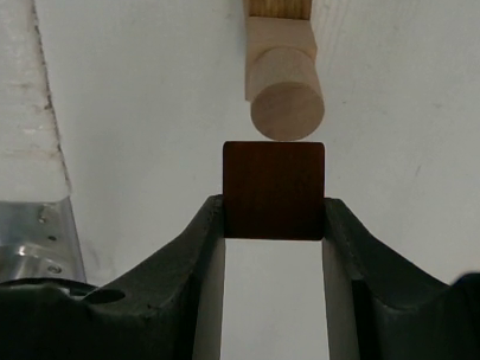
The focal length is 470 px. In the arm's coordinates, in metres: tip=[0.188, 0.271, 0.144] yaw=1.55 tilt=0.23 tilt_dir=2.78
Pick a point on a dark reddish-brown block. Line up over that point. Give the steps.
Dark reddish-brown block: at (274, 191)
Going straight down, the gripper lands at: (278, 194)
Offset right in the image ≈ -0.002 m
Offset up in the image ≈ 0.012 m
Image right, in the arm's axes = (cos(yaw), sin(yaw)) = (cos(1.55), sin(1.55)) = (0.021, 1.000)
Image up, in the arm's axes = (-sin(yaw), cos(yaw)) = (-1.000, 0.021)
Move = offset right × image right + offset up × image up = -0.002 × (0.021, 1.000) + 0.012 × (-1.000, 0.021) = (-0.012, -0.002) m
New position = tip + move = (0.188, 0.271) + (-0.012, -0.002) = (0.176, 0.269) m
Distance to move = √((-0.012)² + (-0.002)²) = 0.012 m
Lined up before the move (within 0.02 m)? 0.012 < 0.02, so yes
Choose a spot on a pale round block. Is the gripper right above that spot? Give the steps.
Pale round block: at (287, 94)
Going straight down, the gripper lands at: (278, 194)
Offset right in the image ≈ 0.006 m
Offset up in the image ≈ 0.009 m
Image right, in the arm's axes = (cos(yaw), sin(yaw)) = (cos(1.55), sin(1.55)) = (0.021, 1.000)
Image up, in the arm's axes = (-sin(yaw), cos(yaw)) = (-1.000, 0.021)
Move = offset right × image right + offset up × image up = 0.006 × (0.021, 1.000) + 0.009 × (-1.000, 0.021) = (-0.009, 0.006) m
New position = tip + move = (0.188, 0.271) + (-0.009, 0.006) = (0.179, 0.277) m
Distance to move = √((-0.009)² + 0.006²) = 0.011 m
Lined up (within 0.02 m)? 0.011 < 0.02, so yes
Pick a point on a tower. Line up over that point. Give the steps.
Tower: at (276, 25)
Going straight down, the gripper lands at: (278, 194)
Offset right in the image ≈ 0.006 m
Offset up in the image ≈ 0.015 m
Image right, in the arm's axes = (cos(yaw), sin(yaw)) = (cos(1.55), sin(1.55)) = (0.021, 1.000)
Image up, in the arm's axes = (-sin(yaw), cos(yaw)) = (-1.000, 0.021)
Move = offset right × image right + offset up × image up = 0.006 × (0.021, 1.000) + 0.015 × (-1.000, 0.021) = (-0.015, 0.006) m
New position = tip + move = (0.188, 0.271) + (-0.015, 0.006) = (0.173, 0.277) m
Distance to move = √((-0.015)² + 0.006²) = 0.016 m
Lined up before the move (within 0.02 m)? 0.016 < 0.02, so yes
